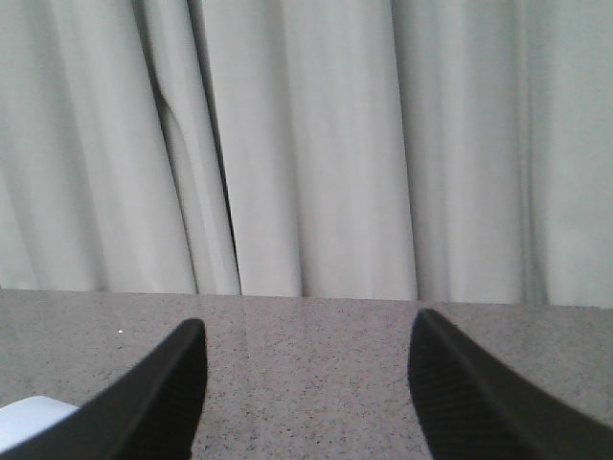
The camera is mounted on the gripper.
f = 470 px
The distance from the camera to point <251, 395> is 0.479 m.
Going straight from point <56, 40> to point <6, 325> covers 0.424 m.
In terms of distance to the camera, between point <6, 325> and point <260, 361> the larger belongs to point <6, 325>.
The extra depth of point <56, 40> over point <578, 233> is 0.110 m.
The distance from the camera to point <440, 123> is 0.597 m.
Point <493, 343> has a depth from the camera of 0.535 m.
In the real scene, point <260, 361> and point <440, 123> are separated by 0.367 m, point to point.
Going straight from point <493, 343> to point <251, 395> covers 0.276 m.
